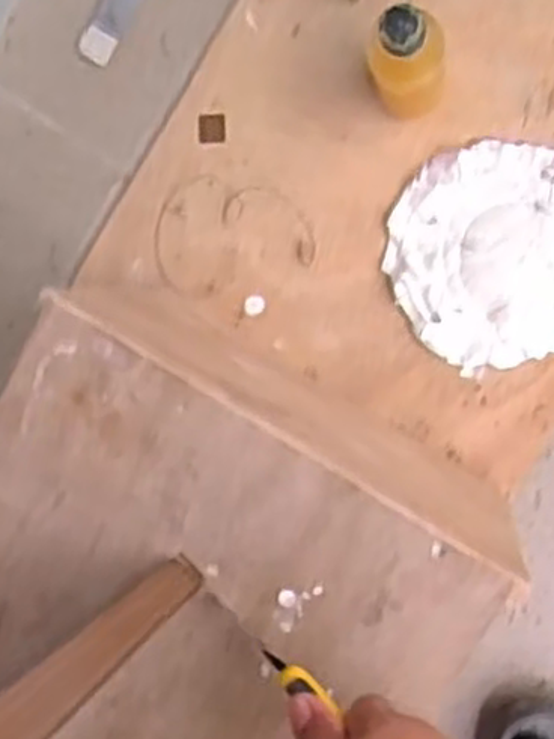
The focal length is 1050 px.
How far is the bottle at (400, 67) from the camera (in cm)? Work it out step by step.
Edge pixels: (406, 2), (406, 118)
True size ~ 8.6 cm
Apparent size = 118 - 2 = 116 px
Depth = focal length * true size / apparent size = 1050 * 8.6 / 116 = 77.8 cm
